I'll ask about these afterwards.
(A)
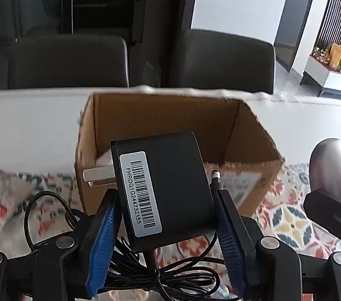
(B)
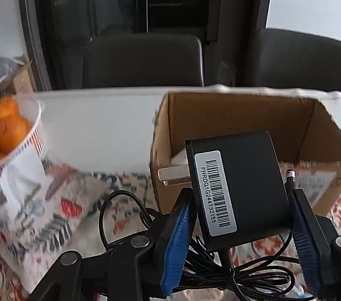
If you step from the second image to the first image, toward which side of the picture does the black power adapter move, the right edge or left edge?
left edge
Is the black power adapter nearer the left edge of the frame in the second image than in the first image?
no
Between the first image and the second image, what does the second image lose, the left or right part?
right
